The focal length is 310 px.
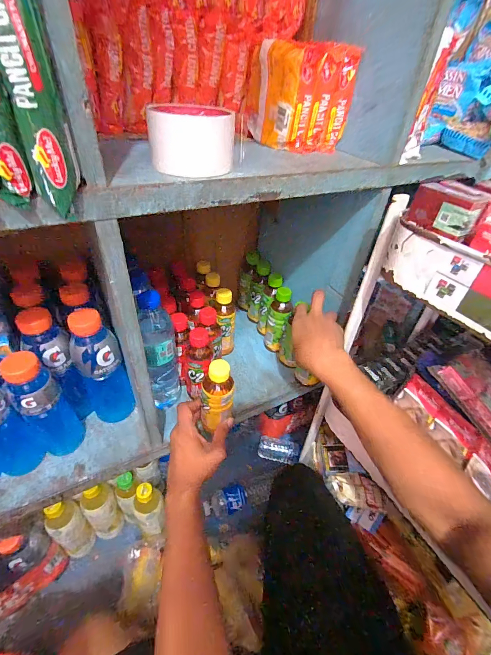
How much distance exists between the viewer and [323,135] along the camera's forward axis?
0.415 metres

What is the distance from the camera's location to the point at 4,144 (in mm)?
195

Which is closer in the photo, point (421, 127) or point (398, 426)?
point (398, 426)

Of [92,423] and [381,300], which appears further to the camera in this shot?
[381,300]

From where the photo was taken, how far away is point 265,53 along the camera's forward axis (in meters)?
0.364

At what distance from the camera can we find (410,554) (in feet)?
1.732

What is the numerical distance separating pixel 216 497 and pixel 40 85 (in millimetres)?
795

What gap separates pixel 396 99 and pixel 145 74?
0.299 meters

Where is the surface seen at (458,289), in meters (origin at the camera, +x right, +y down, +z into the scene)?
(0.200, -0.035, 0.289)

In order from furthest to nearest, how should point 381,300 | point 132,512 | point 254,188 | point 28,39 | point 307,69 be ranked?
1. point 381,300
2. point 132,512
3. point 307,69
4. point 254,188
5. point 28,39

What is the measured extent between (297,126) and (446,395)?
0.426 m

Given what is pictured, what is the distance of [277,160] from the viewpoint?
361 mm

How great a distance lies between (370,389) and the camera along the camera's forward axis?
1.265 ft

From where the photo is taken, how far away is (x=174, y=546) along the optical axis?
37.3cm

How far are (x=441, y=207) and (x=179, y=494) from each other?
1.480 ft

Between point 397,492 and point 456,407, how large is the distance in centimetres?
18.3

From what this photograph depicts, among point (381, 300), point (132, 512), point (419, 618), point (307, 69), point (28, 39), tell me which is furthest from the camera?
point (381, 300)

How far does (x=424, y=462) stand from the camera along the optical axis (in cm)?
32.8

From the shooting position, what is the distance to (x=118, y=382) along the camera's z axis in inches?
19.35

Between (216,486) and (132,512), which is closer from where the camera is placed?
(132,512)

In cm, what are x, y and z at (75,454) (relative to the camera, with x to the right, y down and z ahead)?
(-26.5, 19.9, 48.2)

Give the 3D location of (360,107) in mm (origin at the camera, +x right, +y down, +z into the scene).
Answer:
(146, -278, 389)

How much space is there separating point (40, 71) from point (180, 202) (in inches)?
4.73
